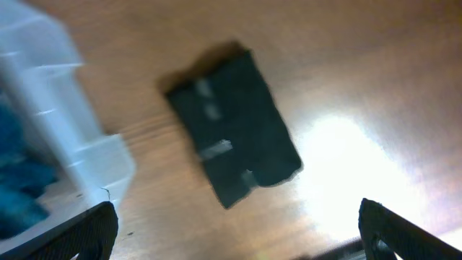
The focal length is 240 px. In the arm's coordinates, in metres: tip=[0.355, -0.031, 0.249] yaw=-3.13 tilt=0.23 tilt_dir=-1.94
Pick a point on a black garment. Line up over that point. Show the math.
Black garment: at (221, 104)
Where the gripper would land: (216, 120)
Error right in the picture ≈ 0.008 m
Error up in the picture ≈ 0.020 m
Picture right, in the arm's axes = (cos(yaw), sin(yaw)) = (cos(-3.13), sin(-3.13)) = (-1.000, -0.012)
Picture up, in the arm's axes = (-sin(yaw), cos(yaw)) = (0.012, -1.000)
Move = error right * picture right + error up * picture up = 0.008 * (-1.000, -0.012) + 0.020 * (0.012, -1.000) = (-0.008, -0.020) m
New position = tip + move = (0.355, -0.031) + (-0.008, -0.020) = (0.347, -0.051) m
Length of the move = sqrt((-0.008)^2 + (-0.020)^2) = 0.022 m
Lined up already (within 0.02 m)? 0.022 >= 0.02, so no
